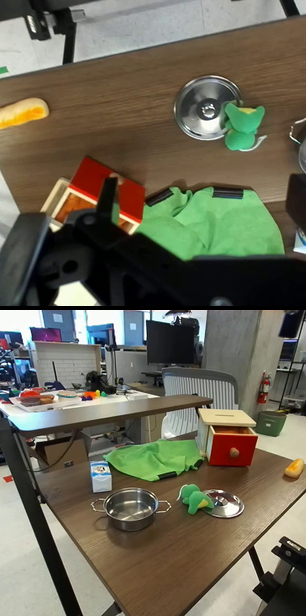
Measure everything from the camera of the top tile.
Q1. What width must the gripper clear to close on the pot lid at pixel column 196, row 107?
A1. 80 mm

